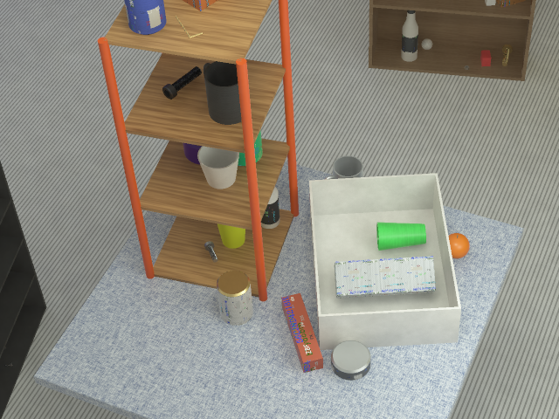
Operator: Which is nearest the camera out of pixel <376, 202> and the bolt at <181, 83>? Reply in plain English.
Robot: For pixel <376, 202> versus the bolt at <181, 83>, closer to the camera is the bolt at <181, 83>.
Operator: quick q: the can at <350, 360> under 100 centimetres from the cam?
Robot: No.
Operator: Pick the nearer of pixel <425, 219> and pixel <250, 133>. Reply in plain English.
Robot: Of pixel <425, 219> and pixel <250, 133>, the lower depth value goes to pixel <250, 133>.
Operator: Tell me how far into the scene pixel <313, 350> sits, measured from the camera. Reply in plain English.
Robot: From the lens, pixel <313, 350> is about 248 centimetres away.
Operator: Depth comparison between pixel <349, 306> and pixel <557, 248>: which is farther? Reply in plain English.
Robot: Of pixel <349, 306> and pixel <557, 248>, the camera is farther from pixel <557, 248>.
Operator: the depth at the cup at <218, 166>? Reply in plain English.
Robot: In this image, the depth of the cup at <218, 166> is roughly 257 centimetres.
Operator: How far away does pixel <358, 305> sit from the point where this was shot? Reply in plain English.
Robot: From the viewpoint of this photo, pixel <358, 305> is 260 centimetres away.
